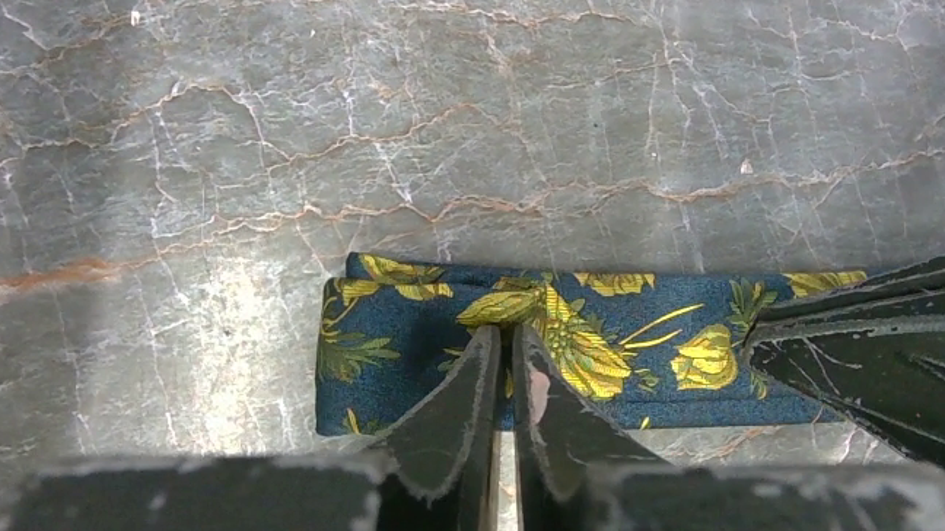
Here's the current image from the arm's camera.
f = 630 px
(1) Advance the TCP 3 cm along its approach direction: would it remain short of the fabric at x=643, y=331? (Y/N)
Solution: N
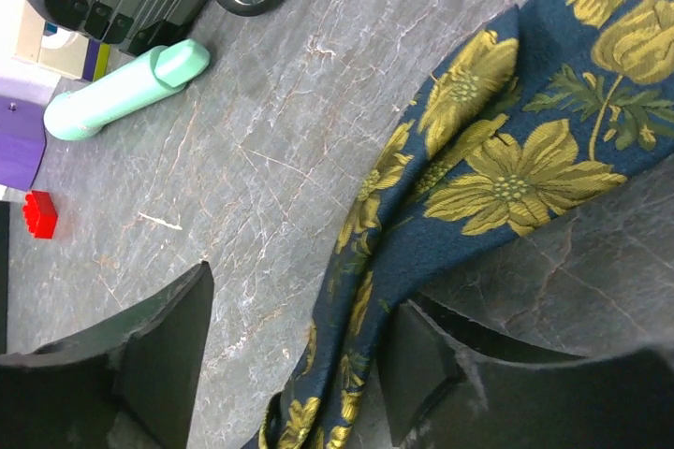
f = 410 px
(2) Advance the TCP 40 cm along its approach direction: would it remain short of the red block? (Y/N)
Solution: N
